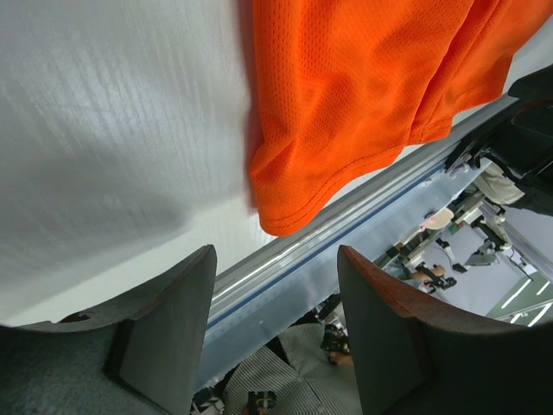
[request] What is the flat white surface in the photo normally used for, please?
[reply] Working on or putting things on
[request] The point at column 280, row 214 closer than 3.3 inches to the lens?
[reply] no
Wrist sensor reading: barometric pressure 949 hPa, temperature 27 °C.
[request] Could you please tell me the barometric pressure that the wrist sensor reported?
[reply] 949 hPa
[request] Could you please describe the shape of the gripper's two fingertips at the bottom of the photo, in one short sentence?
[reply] They are thick, dark wedges that narrow towards their tips.
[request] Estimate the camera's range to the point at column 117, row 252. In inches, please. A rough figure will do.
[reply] approximately 5 inches
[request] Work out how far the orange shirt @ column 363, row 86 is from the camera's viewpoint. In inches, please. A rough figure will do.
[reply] approximately 5 inches
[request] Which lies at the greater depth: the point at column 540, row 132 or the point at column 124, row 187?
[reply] the point at column 540, row 132
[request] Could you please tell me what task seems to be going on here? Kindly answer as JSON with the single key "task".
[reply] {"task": "handling or folding a piece of cloth on a table"}
